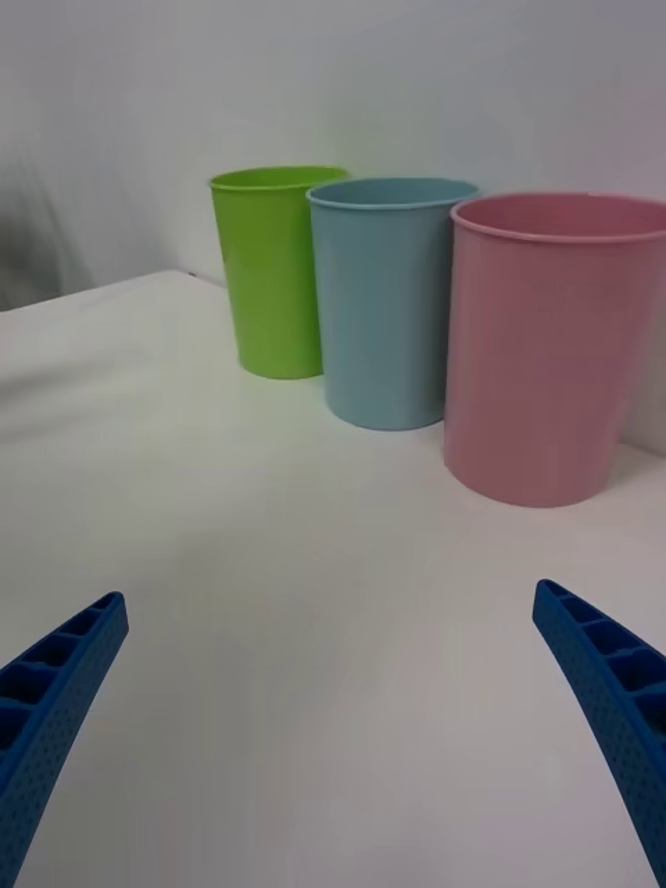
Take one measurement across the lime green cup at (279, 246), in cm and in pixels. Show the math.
Physical span: about 26.6 cm
Endpoints: (279, 167), (279, 379)
Span in the image = 379 - 167 = 212 px
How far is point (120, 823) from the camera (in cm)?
27.5
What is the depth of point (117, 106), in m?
1.025
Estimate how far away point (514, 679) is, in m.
0.333
